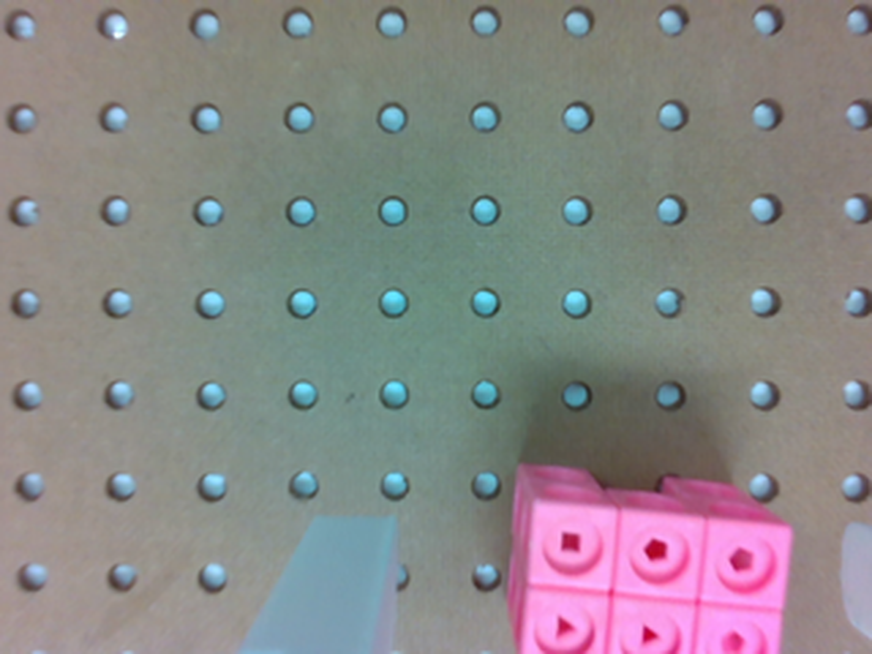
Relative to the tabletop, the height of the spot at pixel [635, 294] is 0.0 in.
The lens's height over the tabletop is 7.4 in.
